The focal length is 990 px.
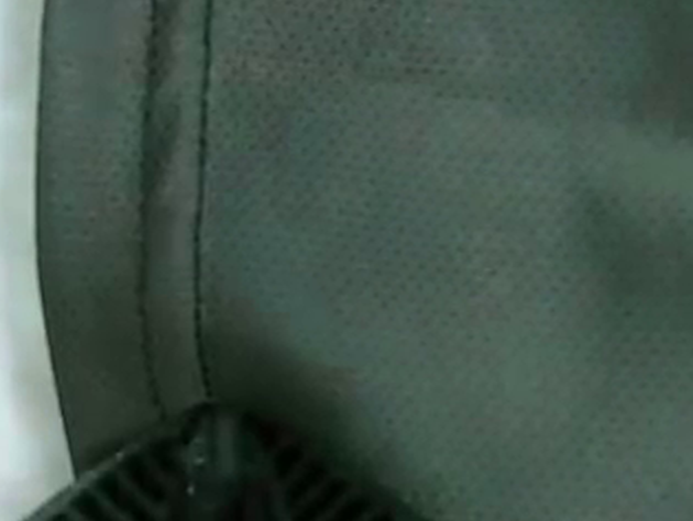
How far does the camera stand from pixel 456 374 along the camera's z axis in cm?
11.9

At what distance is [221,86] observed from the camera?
121 mm

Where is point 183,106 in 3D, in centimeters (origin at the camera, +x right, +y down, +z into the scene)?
(-2.0, -1.9, 12.1)

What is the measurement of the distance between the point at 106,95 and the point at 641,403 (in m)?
0.074

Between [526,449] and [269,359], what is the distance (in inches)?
1.28

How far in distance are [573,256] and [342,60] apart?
3.7 centimetres

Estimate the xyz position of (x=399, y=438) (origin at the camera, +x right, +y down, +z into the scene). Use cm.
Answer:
(0.6, 2.1, 11.9)

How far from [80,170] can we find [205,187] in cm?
1.5

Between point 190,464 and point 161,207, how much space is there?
31mm

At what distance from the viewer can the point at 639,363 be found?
0.120m

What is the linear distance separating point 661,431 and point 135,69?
0.076 meters

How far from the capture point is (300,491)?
11.1cm

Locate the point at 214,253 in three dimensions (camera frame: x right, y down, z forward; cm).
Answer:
(-1.6, -0.1, 12.0)

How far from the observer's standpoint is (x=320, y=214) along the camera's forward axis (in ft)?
0.395

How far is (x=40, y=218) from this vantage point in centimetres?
12.1

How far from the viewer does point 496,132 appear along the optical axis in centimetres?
12.2

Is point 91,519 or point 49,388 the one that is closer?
point 91,519

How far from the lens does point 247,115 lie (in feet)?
0.397

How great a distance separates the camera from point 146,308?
121 millimetres
